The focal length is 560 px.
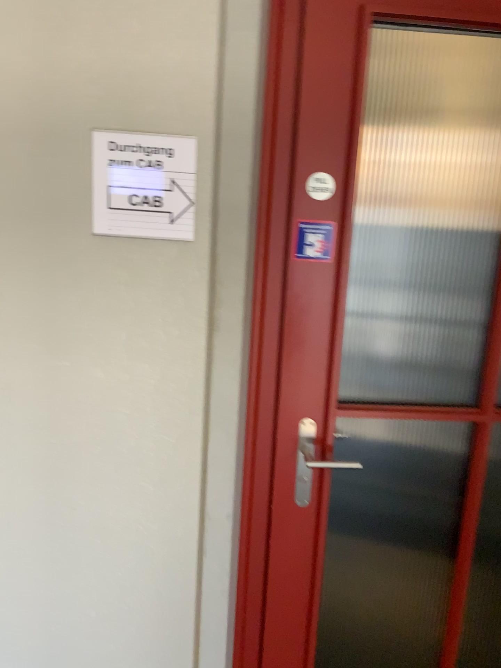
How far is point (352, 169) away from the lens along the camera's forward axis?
4.12ft

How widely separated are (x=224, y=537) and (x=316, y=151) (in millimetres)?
925

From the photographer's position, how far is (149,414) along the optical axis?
1.29 m

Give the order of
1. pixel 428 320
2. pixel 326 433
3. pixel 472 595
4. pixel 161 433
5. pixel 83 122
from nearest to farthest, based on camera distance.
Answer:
pixel 83 122
pixel 161 433
pixel 326 433
pixel 472 595
pixel 428 320

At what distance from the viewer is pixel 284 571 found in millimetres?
1459

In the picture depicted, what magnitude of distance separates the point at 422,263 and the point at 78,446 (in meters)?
3.52

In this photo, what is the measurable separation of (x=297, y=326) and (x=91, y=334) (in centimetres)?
47

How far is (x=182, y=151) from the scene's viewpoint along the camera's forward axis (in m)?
1.16

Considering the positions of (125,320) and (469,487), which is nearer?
(125,320)

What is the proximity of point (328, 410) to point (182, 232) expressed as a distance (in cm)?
55

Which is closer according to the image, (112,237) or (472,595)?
(112,237)

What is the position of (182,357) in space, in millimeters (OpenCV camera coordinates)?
(-151, 69, 1260)

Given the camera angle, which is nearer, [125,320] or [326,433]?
[125,320]

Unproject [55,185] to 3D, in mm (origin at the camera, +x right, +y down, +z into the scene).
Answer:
(-406, -295, 1167)

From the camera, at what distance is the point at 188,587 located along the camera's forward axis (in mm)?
1384

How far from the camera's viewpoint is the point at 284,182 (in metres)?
1.25

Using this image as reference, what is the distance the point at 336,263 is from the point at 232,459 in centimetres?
52

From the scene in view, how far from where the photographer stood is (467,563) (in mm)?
1468

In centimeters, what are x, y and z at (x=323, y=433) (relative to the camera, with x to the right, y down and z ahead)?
(18, 26, 138)

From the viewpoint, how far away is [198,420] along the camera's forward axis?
1.29m

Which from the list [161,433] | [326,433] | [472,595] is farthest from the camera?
[472,595]

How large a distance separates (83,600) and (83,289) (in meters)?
0.77

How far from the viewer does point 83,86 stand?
3.70 ft
